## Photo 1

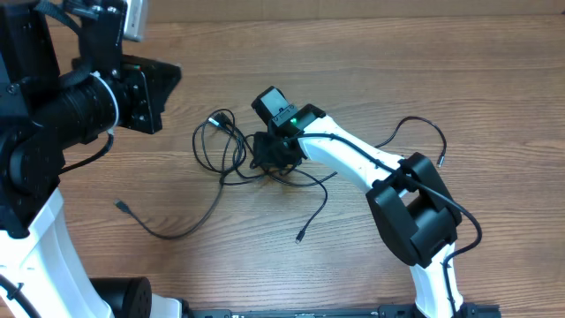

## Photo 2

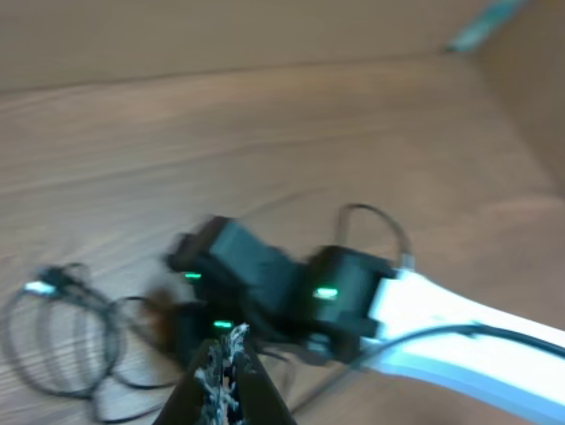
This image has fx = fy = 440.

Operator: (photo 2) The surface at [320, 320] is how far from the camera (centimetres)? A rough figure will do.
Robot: ~31 cm
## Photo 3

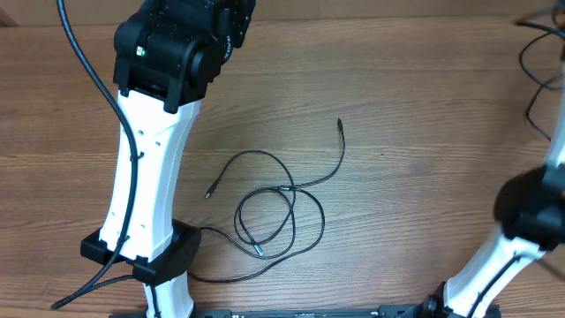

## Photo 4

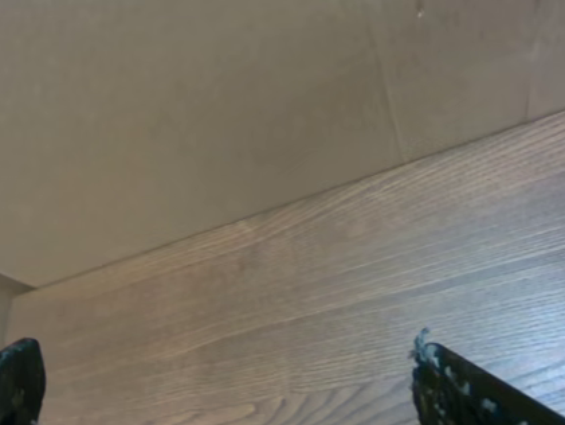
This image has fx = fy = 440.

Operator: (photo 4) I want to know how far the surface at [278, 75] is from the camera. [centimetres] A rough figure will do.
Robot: ~44 cm
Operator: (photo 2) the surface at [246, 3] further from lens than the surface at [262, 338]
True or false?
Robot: true
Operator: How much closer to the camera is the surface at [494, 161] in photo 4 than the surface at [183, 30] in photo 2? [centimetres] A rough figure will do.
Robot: 9 cm
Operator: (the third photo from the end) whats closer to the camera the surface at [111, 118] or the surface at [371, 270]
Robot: the surface at [371, 270]
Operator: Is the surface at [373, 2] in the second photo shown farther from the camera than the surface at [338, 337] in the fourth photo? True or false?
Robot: true
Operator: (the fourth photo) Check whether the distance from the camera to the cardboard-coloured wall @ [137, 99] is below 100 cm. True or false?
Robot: true
